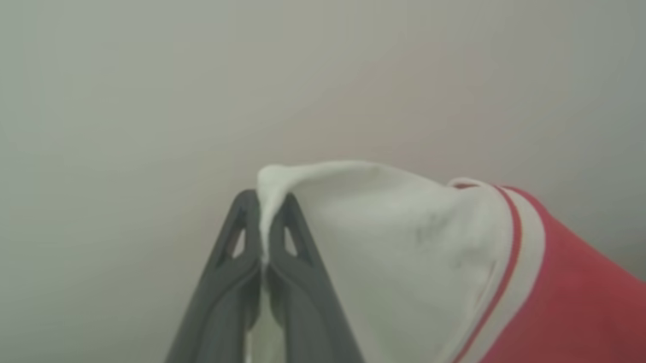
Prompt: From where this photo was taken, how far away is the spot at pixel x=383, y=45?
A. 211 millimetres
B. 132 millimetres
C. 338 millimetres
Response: C. 338 millimetres

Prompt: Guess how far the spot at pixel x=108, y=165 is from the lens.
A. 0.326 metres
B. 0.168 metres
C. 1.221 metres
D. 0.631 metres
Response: A. 0.326 metres

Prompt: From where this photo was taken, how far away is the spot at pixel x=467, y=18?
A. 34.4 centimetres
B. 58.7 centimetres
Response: A. 34.4 centimetres

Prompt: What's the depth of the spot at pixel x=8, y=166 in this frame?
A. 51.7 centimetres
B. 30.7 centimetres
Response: B. 30.7 centimetres

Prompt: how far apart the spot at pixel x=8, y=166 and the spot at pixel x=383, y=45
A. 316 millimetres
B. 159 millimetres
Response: A. 316 millimetres

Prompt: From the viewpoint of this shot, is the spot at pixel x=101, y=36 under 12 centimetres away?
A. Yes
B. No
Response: B. No

